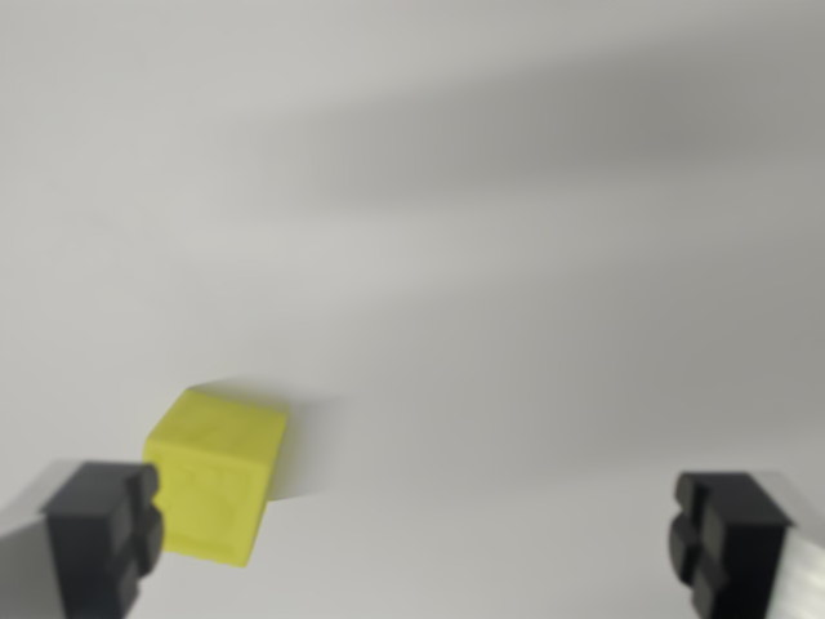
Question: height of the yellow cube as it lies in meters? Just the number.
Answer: 0.05

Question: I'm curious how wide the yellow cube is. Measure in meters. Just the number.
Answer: 0.05

